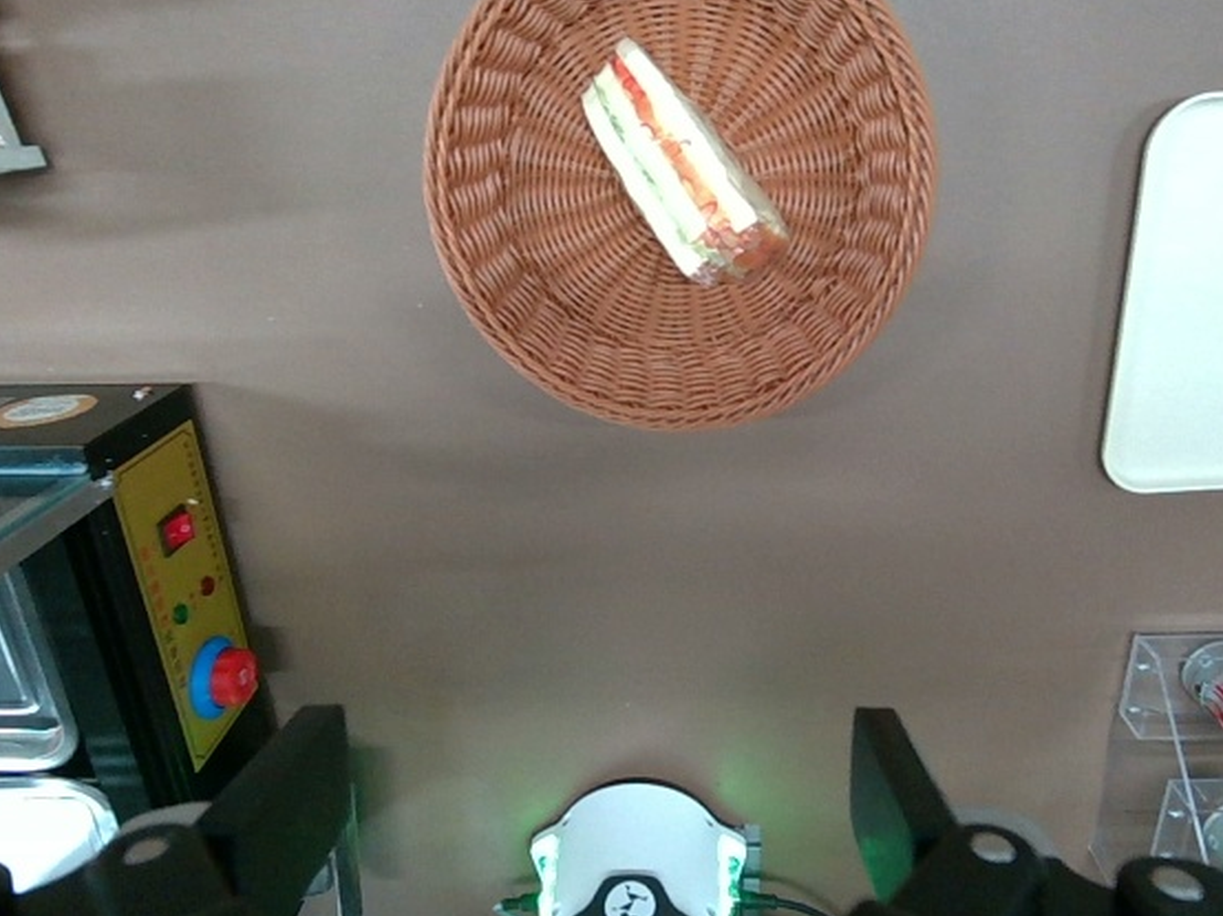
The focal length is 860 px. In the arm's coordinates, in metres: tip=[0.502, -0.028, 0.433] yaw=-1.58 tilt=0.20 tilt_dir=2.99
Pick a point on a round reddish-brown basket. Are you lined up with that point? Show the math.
Round reddish-brown basket: at (764, 25)
Where the gripper would land: (665, 294)
Gap right in the picture ≈ 0.059 m
Gap up in the picture ≈ 0.158 m
Picture right, in the arm's axes = (cos(yaw), sin(yaw)) = (cos(-1.58), sin(-1.58)) = (-0.009, -1.000)
Picture up, in the arm's axes = (-sin(yaw), cos(yaw)) = (1.000, -0.009)
Move = gap right × picture right + gap up × picture up = 0.059 × (-0.009, -1.000) + 0.158 × (1.000, -0.009) = (0.157, -0.060) m
New position = tip + move = (0.502, -0.028) + (0.157, -0.060) = (0.659, -0.088) m
Distance to move = √(0.157² + (-0.060)²) = 0.168 m
Lined up (within 0.02 m)? 0.168 ≥ 0.02, so no
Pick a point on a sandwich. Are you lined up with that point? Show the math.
Sandwich: at (711, 215)
Where the gripper would land: (665, 294)
Gap right in the picture ≈ 0.026 m
Gap up in the picture ≈ 0.062 m
Picture right, in the arm's axes = (cos(yaw), sin(yaw)) = (cos(-1.58), sin(-1.58)) = (-0.009, -1.000)
Picture up, in the arm's axes = (-sin(yaw), cos(yaw)) = (1.000, -0.009)
Move = gap right × picture right + gap up × picture up = 0.026 × (-0.009, -1.000) + 0.062 × (1.000, -0.009) = (0.062, -0.027) m
New position = tip + move = (0.502, -0.028) + (0.062, -0.027) = (0.564, -0.055) m
Distance to move = √(0.062² + (-0.027)²) = 0.068 m
Lined up (within 0.02 m)? 0.068 ≥ 0.02, so no
